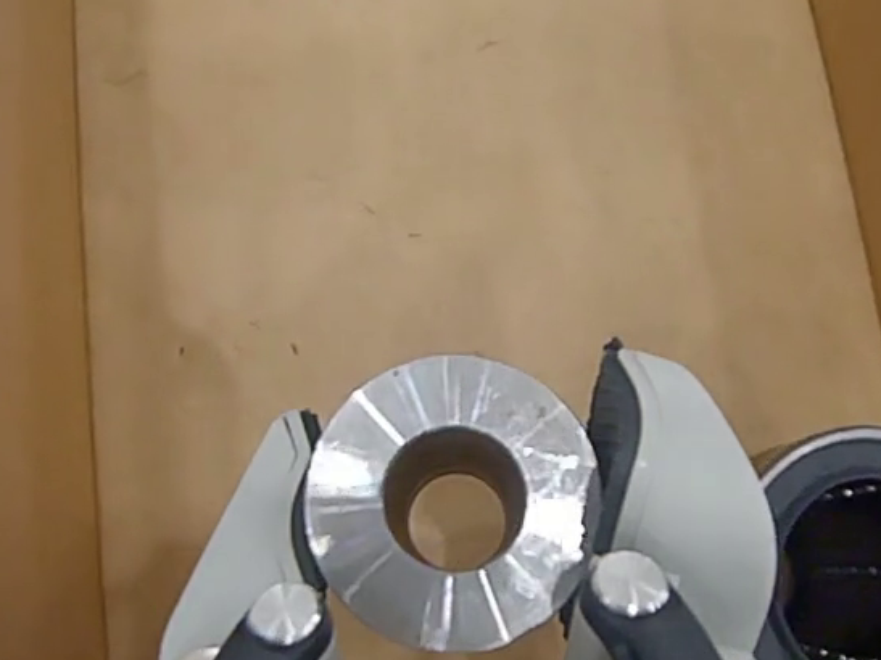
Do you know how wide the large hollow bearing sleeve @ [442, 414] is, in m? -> 0.039 m
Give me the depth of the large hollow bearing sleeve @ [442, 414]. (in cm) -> 10.9 cm
